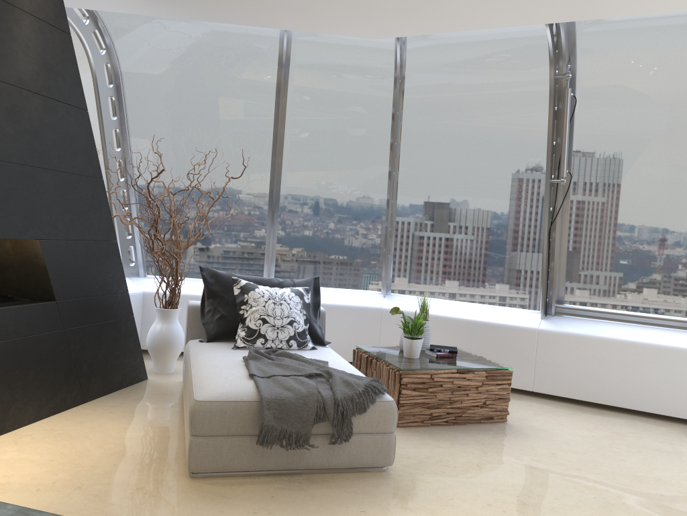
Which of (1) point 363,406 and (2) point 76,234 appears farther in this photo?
(2) point 76,234

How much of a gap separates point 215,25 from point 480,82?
2.47 meters

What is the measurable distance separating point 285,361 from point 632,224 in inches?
135

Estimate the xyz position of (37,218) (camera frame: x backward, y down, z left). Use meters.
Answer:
(-3.64, -0.24, 1.87)

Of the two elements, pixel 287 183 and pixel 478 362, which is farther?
pixel 287 183

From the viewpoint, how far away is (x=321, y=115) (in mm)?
5941

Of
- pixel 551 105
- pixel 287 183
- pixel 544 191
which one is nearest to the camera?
pixel 551 105

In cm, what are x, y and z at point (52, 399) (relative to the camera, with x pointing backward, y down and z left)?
(-390, 93, 191)

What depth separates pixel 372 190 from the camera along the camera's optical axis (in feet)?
20.4

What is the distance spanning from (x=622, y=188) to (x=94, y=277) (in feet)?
14.4

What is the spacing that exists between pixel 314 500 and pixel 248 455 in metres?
0.44

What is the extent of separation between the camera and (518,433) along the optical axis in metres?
4.32

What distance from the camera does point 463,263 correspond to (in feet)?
20.0

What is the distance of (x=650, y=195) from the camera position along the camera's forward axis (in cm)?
514

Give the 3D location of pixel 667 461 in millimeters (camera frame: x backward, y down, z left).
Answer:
(-3957, 1350, -2153)

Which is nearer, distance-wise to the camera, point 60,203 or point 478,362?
point 60,203

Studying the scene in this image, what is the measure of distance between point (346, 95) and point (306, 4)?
1802mm

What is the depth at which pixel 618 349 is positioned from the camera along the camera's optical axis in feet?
16.7

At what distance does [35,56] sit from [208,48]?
227 cm

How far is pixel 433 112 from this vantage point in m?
5.81

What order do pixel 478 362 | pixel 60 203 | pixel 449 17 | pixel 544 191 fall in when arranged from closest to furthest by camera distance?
pixel 60 203 → pixel 449 17 → pixel 478 362 → pixel 544 191

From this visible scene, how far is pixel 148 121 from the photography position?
5854mm

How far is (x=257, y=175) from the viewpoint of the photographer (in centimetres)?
610
